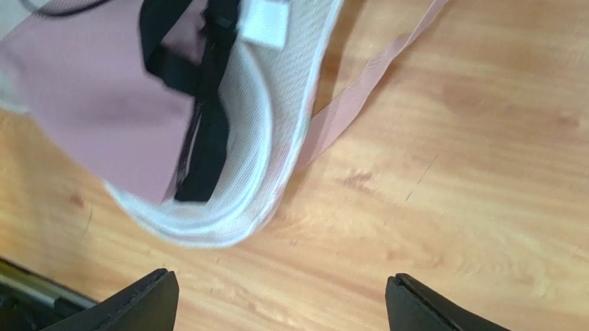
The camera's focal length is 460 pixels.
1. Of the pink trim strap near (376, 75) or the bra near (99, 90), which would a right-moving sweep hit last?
the pink trim strap
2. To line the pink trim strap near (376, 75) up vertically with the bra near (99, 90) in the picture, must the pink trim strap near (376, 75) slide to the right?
no
